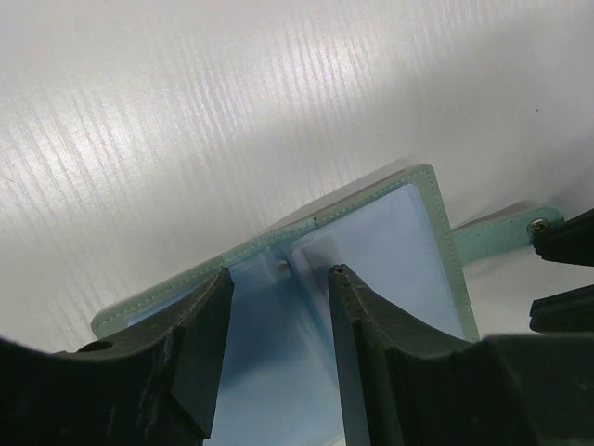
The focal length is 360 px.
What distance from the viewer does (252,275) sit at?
15.7 centimetres

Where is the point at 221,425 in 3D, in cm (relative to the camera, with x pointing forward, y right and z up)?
(16.8, -3.6, -9.2)

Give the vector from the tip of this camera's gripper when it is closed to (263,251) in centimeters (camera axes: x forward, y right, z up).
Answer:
(0.5, -0.9, 0.9)

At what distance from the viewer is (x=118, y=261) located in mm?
145

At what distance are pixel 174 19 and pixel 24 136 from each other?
2.73 inches

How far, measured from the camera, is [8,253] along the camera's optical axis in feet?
0.439

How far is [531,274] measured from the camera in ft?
0.671

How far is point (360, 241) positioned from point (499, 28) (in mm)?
124

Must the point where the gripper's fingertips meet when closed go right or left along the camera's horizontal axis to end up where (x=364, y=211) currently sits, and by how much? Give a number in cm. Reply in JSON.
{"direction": "right", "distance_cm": 3.4}

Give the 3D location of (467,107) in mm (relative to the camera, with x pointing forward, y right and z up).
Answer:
(175, 82, 58)

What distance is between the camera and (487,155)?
0.600 feet

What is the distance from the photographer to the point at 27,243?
0.135m

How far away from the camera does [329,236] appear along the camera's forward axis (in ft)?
0.514

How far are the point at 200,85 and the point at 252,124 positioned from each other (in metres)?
0.025

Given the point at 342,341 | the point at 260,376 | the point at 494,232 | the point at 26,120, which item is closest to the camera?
the point at 342,341

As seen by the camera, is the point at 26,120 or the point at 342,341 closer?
the point at 342,341

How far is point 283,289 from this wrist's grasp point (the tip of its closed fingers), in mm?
14

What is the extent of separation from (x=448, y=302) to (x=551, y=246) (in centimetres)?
5.6

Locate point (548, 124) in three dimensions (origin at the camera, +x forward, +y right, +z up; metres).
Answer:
(0.190, 0.132, 0.055)

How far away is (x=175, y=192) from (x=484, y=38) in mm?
160

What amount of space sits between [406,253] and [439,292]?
3.2 cm

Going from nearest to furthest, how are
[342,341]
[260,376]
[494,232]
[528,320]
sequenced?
1. [342,341]
2. [260,376]
3. [494,232]
4. [528,320]

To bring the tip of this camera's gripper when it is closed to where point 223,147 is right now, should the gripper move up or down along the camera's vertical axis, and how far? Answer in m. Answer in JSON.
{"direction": "up", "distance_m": 0.051}

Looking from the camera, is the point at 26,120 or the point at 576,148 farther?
the point at 576,148

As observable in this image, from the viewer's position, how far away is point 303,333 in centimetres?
16.6

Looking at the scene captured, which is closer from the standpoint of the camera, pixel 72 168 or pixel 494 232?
pixel 72 168

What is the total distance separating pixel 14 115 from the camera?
0.418 feet
